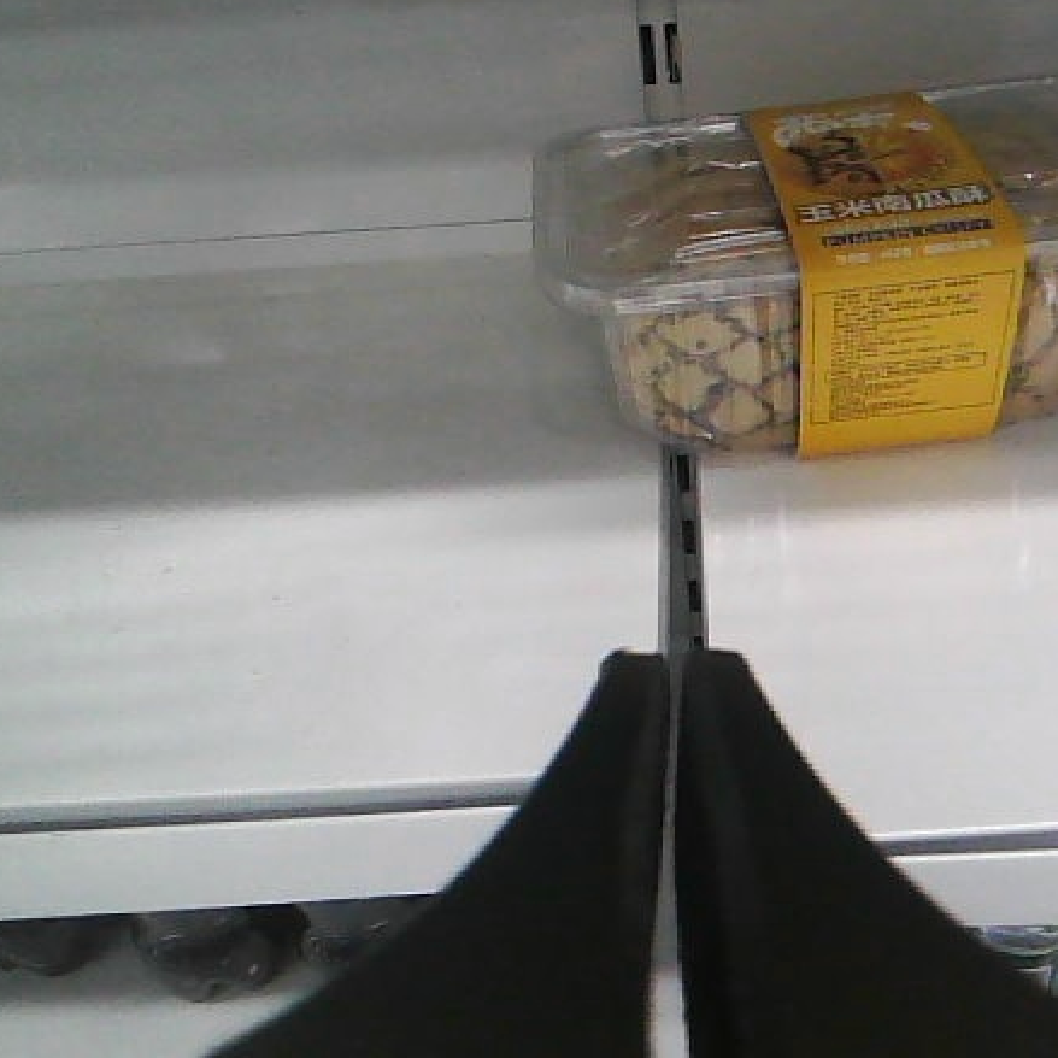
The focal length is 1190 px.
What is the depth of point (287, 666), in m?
0.38
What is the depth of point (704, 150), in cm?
46.8
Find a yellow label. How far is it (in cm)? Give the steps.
Position in the image: (904, 232)
Edges: (802, 283), (1023, 248)
Size in the image = √((1023 − 802)² + (283 − 248)²) = 224 px
Real size ≈ 7.2 cm
Depth = focal length × real size ÷ size in the image = 1190 × 7.2 ÷ 224 = 38.2 cm
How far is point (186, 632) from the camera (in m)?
0.40
